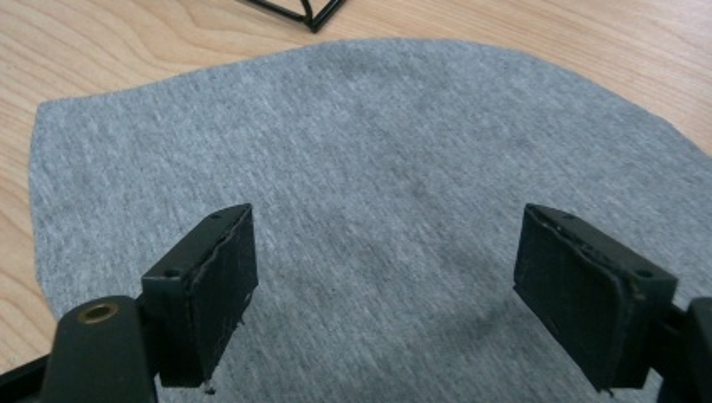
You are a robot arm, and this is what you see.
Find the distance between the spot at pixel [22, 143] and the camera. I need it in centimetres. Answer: 14.1 cm
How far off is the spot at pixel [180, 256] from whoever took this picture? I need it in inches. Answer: 2.6 in
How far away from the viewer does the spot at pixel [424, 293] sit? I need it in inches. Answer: 4.5 in
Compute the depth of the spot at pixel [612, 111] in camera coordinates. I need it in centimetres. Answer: 14.3 cm
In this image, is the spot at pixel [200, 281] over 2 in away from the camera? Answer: yes
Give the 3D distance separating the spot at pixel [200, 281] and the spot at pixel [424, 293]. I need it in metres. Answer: 0.071 m
